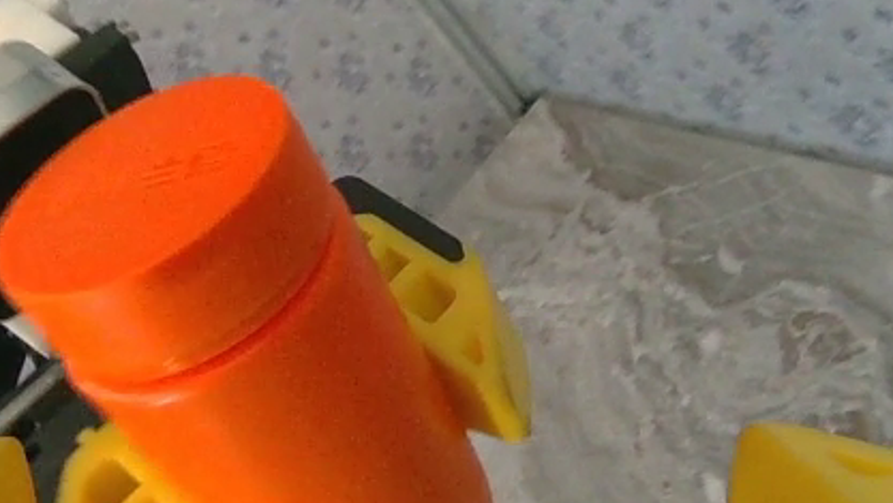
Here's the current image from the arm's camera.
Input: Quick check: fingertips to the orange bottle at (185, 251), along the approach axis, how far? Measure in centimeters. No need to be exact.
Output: That'd be 2 cm.
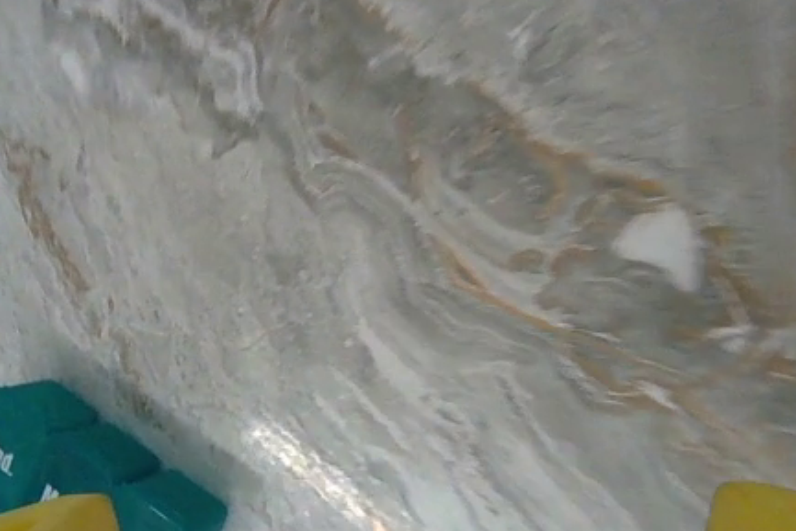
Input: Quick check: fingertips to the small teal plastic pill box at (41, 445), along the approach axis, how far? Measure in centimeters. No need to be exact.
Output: That'd be 10 cm.
